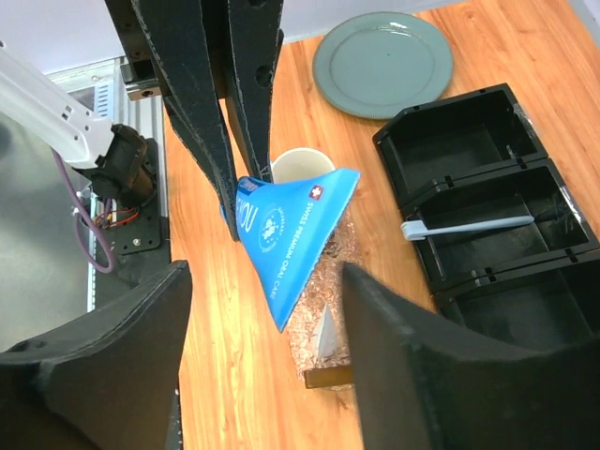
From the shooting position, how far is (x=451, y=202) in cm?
54.7

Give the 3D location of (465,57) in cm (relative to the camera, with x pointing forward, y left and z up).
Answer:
(67.9, -26.9, 27.4)

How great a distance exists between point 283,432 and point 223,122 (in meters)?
0.438

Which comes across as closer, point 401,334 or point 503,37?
point 401,334

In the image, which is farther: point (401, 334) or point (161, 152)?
point (161, 152)

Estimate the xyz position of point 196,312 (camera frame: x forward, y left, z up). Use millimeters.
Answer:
(554, 146, -123)

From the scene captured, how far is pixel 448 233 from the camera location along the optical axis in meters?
0.566

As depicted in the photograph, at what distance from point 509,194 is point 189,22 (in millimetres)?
544

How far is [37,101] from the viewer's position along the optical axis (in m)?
0.399

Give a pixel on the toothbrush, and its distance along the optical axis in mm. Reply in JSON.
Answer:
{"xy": [472, 226], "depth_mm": 533}

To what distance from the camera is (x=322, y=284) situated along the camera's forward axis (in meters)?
0.547

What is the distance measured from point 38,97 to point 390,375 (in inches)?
18.05

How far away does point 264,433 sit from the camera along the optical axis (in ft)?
1.611

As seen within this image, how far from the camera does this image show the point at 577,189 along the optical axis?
22.75 inches

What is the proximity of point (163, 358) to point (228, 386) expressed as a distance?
1.455ft

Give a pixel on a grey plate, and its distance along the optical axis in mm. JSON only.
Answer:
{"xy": [383, 64], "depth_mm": 679}

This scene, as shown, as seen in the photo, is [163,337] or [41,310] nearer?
[163,337]

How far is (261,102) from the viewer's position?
16.7cm

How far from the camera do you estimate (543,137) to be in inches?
24.11
